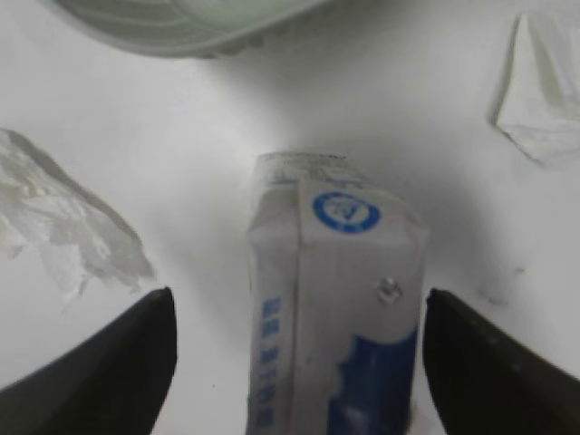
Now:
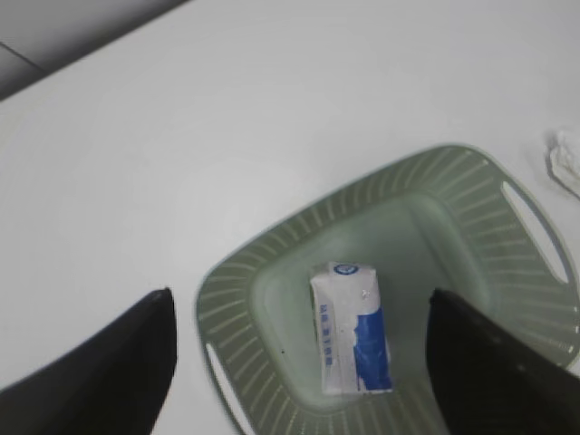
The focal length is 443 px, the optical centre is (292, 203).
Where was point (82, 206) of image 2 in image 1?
out of view
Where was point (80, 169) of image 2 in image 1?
out of view
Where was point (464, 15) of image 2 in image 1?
out of view
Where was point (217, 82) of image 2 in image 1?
out of view
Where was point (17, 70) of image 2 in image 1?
out of view
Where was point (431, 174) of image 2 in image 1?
out of view
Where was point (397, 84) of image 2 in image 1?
out of view
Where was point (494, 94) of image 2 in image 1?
out of view
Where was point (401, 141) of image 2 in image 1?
out of view
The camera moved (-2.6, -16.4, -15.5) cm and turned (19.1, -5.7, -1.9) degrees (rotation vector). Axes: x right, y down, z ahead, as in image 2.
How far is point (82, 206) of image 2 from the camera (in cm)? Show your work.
Same point in image 1: out of view, so can't triangulate
Depth ≈ 38.0 cm
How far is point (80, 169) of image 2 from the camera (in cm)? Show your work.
Same point in image 1: out of view, so can't triangulate
Depth ≈ 38.3 cm
